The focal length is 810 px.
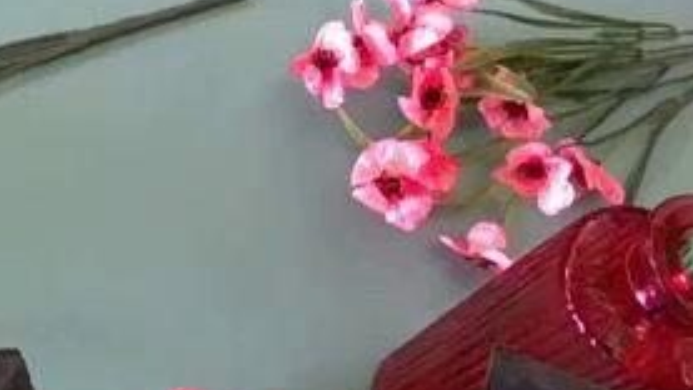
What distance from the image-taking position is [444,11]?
0.35m

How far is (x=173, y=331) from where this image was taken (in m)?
0.28

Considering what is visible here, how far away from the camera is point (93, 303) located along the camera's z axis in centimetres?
27.1

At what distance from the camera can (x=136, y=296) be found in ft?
0.91

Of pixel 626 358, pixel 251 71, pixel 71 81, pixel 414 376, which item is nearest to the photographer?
pixel 626 358

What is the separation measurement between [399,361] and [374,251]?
54 millimetres

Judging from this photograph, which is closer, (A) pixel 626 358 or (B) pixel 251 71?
(A) pixel 626 358

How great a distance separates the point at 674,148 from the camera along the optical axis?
0.41 m

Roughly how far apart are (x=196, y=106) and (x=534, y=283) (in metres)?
0.16

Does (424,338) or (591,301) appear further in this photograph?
(424,338)

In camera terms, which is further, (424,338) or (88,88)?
(88,88)

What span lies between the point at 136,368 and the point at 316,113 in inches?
5.35

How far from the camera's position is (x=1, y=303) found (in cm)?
25.9

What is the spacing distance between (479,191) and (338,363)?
102mm

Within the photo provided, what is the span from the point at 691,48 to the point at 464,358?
273mm

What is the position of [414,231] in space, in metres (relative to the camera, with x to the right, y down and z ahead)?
(0.025, 0.015, 0.335)

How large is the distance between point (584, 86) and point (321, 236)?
15.9 cm

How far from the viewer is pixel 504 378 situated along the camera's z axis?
0.11 m

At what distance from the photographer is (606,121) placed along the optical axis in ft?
1.32

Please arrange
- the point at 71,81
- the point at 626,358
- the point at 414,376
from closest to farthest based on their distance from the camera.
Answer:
the point at 626,358
the point at 414,376
the point at 71,81

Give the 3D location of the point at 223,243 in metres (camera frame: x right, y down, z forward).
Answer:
(-0.047, 0.018, 0.301)

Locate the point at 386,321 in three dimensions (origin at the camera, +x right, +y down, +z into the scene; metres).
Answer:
(0.014, 0.048, 0.311)

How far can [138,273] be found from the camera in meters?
0.28
